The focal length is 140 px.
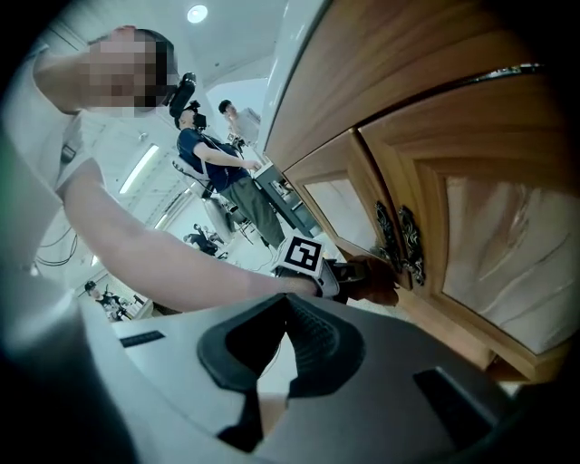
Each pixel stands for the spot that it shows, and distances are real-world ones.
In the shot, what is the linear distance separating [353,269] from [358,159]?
190 millimetres

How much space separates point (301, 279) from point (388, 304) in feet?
0.73

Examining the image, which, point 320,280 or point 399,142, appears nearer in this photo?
point 399,142

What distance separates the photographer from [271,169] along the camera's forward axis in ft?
2.92

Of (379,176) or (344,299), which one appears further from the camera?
(344,299)

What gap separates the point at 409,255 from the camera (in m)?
0.13

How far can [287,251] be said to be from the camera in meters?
0.22

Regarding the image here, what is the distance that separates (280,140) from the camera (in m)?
0.20

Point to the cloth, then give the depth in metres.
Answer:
(373, 281), 0.232 metres

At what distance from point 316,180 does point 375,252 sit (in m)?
0.17

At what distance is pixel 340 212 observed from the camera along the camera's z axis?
0.795ft

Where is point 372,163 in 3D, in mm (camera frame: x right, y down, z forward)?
(71, -57, 100)

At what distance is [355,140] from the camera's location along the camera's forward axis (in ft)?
0.31

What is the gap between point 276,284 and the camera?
19.7 cm

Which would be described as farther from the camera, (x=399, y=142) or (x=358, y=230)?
(x=358, y=230)

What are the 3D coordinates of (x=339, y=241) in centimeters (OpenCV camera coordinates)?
(14.1, 3.2, 36.7)

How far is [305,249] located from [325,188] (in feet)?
0.35

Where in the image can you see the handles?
[410, 241]

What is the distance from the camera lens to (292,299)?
94 millimetres
